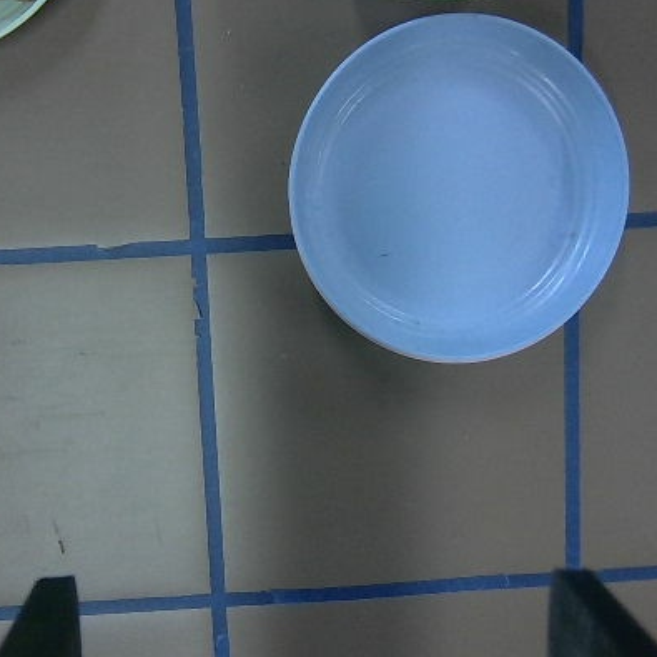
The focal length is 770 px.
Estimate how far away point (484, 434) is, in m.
0.512
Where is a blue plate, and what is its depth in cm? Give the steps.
Location: (461, 168)
Opposite edges: (459, 14), (459, 361)
Size in the image = 361 - 14 = 347 px
Actual size ≈ 20.7 cm
Distance from the camera = focal length * actual size / size in the image = 770 * 20.7 / 347 = 45.9 cm
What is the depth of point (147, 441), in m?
0.509
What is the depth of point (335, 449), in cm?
51.2
